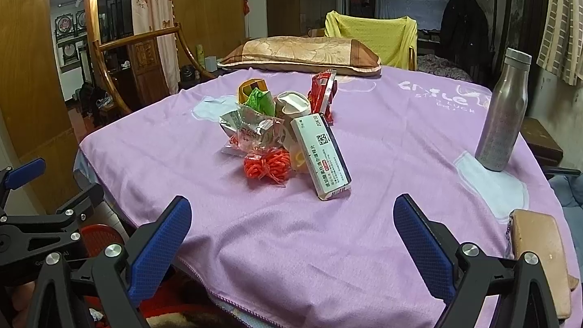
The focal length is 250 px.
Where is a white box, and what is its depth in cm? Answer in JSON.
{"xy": [321, 158], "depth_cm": 31.6}
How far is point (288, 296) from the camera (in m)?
0.184
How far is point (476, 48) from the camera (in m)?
1.907
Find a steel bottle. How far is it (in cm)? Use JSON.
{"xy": [500, 110], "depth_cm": 30.2}
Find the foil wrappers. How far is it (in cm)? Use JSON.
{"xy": [248, 130], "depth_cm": 32.8}
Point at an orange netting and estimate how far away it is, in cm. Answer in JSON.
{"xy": [266, 165], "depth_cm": 33.8}
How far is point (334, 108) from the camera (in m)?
0.585
